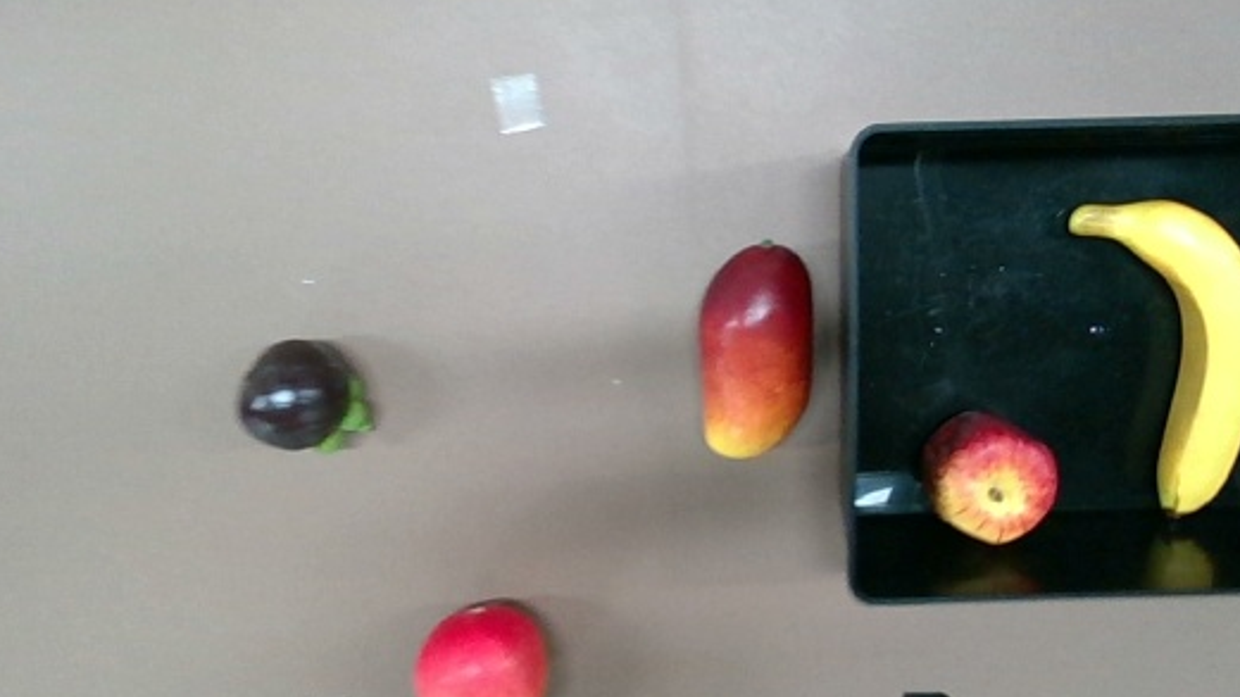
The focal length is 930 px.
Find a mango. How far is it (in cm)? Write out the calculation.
Pixel: (755, 348)
Opposite edges: (756, 246), (756, 455)
Span in pixels = 455 - 246 = 209 px
Physical span ≈ 11.5 cm
Distance = focal length × physical span / span in pixels = 930 × 11.5 / 209 = 51.2 cm
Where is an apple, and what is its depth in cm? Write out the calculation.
Pixel: (986, 474)
Opposite edges: (926, 443), (1049, 515)
Span in pixels = √((1049 - 926)² + (515 - 443)²) = 143 px
Physical span ≈ 7.6 cm
Distance = focal length × physical span / span in pixels = 930 × 7.6 / 143 = 49.4 cm
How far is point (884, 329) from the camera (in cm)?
54.1
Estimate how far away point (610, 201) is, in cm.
52.7
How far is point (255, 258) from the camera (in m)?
0.54
